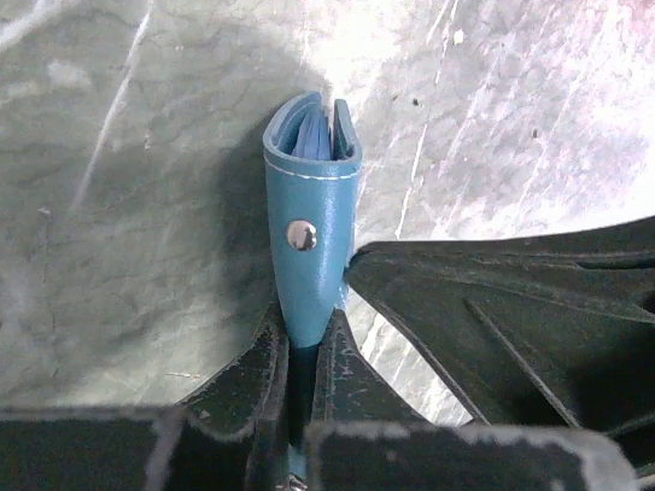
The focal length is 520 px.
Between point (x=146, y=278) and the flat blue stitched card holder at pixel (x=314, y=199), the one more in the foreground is the flat blue stitched card holder at pixel (x=314, y=199).
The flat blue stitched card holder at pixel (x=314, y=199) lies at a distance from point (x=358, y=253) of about 5.7cm.
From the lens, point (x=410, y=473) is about 3.1cm away.
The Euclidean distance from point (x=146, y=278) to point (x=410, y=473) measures 12.7cm.
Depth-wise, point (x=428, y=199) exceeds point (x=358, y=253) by 8.6cm.
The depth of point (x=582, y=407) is 14.2cm.
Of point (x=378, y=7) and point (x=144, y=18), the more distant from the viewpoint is point (x=378, y=7).
